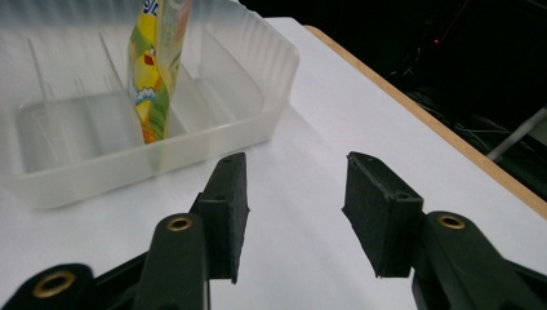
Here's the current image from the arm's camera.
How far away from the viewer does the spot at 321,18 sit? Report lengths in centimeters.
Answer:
Depth: 139.0 cm.
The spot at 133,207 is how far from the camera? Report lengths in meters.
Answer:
Somewhere near 0.215 m.
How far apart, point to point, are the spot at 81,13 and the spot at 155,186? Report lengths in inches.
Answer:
roughly 6.5 in
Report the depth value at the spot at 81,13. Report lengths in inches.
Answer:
9.5 in or so.
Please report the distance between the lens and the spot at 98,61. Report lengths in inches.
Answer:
10.7 in.
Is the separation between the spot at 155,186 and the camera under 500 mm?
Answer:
Yes
